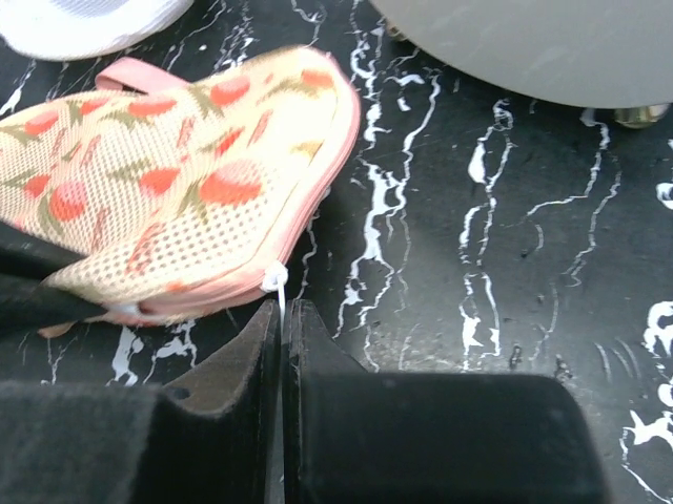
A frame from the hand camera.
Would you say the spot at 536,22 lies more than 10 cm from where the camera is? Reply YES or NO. YES
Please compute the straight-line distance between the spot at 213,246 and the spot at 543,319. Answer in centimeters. Around 17.7 cm
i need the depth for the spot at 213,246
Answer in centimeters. Around 14.2 cm
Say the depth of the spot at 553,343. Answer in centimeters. Around 23.3 cm
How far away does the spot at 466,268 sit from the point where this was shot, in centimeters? Around 25.3 cm
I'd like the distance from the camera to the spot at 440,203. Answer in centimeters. Around 27.0 cm
